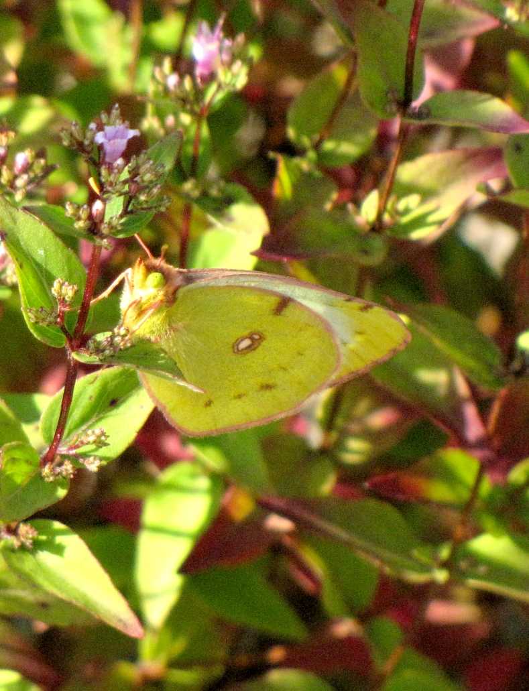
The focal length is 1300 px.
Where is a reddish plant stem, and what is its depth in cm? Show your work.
Position in the image: (71, 358)
Edges: (50, 462), (98, 244)
Size in the image = sqrt((98 - 50)**2 + (462 - 244)**2) = 223 px
True size ~ 2.2 cm
Depth = focal length * true size / size in the image = 1300 * 2.2 / 223 = 12.8 cm
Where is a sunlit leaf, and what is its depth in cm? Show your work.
Position in the image: (247, 600)
Edges: (195, 574), (304, 630)
Size in the image = sqrt((304 - 195)**2 + (630 - 574)**2) = 123 px
True size ~ 1.7 cm
Depth = focal length * true size / size in the image = 1300 * 1.7 / 123 = 18.0 cm
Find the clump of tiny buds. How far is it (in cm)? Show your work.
Position in the image: (113, 175)
Edges: (104, 113), (117, 230)
Size in the image = sqrt((117 - 104)**2 + (230 - 113)**2) = 118 px
True size ~ 1.2 cm
Depth = focal length * true size / size in the image = 1300 * 1.2 / 118 = 13.2 cm
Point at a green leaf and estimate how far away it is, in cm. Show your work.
Position in the image: (171, 534)
Edges: (147, 621), (194, 464)
Size in the image = sqrt((194 - 147)**2 + (621 - 464)**2) = 164 px
True size ~ 2.1 cm
Depth = focal length * true size / size in the image = 1300 * 2.1 / 164 = 16.6 cm
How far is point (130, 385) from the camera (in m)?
0.138
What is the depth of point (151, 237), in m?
0.177
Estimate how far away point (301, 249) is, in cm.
14.6
